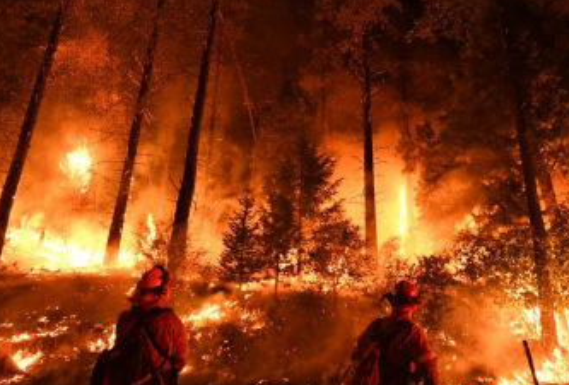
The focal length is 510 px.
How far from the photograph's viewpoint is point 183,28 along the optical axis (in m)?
19.5

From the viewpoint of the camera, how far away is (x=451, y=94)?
22.4m

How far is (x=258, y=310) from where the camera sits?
12932 millimetres

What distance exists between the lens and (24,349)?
11482 mm

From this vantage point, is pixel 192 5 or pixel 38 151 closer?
pixel 192 5

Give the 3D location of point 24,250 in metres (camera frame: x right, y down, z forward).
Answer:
(-10.26, 2.28, 21.01)

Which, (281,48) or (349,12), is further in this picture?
(281,48)

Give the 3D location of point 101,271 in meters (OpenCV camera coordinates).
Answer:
(-5.75, 2.47, 16.66)

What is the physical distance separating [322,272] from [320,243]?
0.85 m

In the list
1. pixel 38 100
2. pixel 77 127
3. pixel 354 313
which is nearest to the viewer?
pixel 354 313

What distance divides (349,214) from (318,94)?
714 cm

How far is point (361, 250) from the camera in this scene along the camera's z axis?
15497 millimetres

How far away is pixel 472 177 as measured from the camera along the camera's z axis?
1961 centimetres

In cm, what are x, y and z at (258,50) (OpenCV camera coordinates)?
(-129, -737, 2643)

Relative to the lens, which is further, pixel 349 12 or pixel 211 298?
pixel 349 12

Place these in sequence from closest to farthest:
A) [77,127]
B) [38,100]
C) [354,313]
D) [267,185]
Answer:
[354,313], [267,185], [38,100], [77,127]

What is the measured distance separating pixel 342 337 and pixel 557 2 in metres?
12.3

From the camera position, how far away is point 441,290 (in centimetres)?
1213

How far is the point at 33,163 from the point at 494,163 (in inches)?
863

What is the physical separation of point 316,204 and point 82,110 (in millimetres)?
12715

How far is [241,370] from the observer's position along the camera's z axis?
35.7 feet

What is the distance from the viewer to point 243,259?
1341 centimetres

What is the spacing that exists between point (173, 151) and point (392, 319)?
25.7 meters
